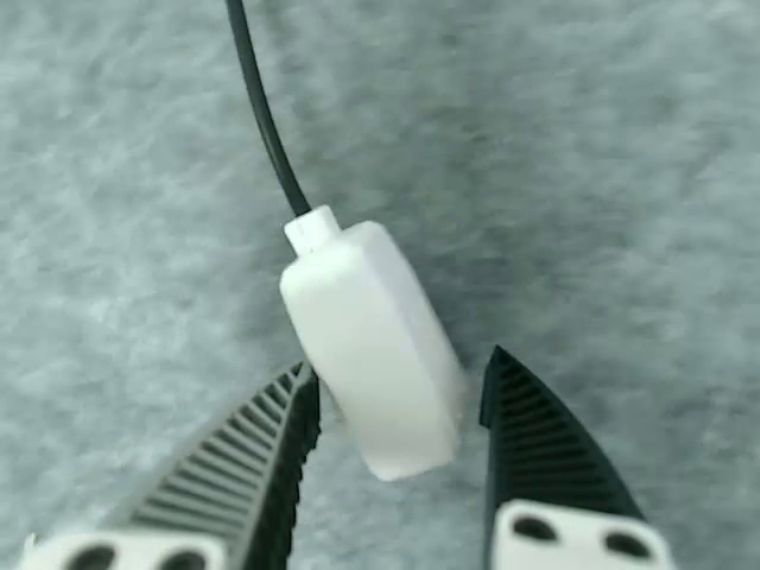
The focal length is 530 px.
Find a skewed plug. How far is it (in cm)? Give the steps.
Position in the image: (367, 333)
Opposite edges: (310, 212), (436, 465)
Apparent span = sqrt((436 - 310)^2 + (465 - 212)^2) = 283 px
True span ≈ 6.0 cm
Distance from the camera = focal length * true span / apparent span = 530 * 6.0 / 283 = 11.2 cm
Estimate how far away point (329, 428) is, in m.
0.14
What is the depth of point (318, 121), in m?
0.13
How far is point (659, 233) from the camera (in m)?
0.13
